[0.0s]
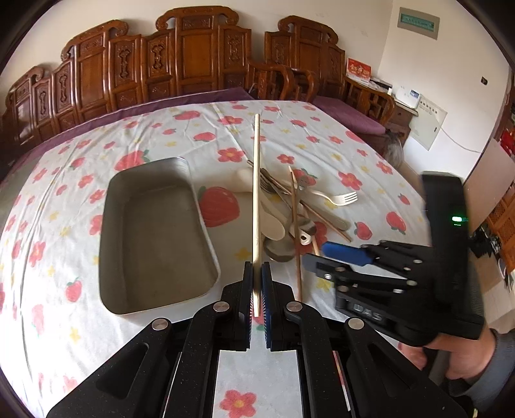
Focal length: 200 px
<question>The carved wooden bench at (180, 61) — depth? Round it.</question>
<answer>About 84 cm</answer>
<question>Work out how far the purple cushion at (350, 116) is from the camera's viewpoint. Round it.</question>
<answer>About 93 cm</answer>
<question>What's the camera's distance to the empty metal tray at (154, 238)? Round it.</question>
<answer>About 23 cm</answer>
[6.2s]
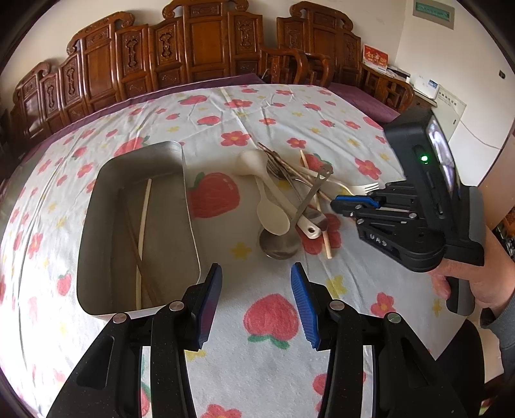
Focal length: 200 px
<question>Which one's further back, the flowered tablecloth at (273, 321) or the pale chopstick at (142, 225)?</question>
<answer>The pale chopstick</answer>
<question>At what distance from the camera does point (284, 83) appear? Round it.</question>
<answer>About 77 cm</answer>
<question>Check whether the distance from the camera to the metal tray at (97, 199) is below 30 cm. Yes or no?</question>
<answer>Yes</answer>
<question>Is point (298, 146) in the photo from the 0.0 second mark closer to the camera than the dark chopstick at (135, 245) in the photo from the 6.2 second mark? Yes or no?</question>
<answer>No</answer>
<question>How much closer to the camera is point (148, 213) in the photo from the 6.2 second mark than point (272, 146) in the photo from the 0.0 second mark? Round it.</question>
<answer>18 cm</answer>
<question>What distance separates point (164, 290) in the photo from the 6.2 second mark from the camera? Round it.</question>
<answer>About 17 cm</answer>
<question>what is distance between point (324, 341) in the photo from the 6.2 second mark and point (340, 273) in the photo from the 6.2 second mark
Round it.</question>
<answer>About 14 cm</answer>
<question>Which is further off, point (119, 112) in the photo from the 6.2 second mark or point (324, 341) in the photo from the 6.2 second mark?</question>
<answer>Point (119, 112) in the photo from the 6.2 second mark</answer>
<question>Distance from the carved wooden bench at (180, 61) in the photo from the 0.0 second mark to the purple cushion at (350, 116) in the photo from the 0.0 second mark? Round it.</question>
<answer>About 106 cm</answer>
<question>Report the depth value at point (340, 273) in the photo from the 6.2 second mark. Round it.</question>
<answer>About 19 cm</answer>
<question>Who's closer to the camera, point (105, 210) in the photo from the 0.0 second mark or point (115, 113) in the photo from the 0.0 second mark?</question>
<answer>Point (105, 210) in the photo from the 0.0 second mark</answer>
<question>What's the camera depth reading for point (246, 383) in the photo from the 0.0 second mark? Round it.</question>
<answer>About 14 cm</answer>
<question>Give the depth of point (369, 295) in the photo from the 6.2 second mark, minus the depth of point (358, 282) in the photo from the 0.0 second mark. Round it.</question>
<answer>5 cm</answer>
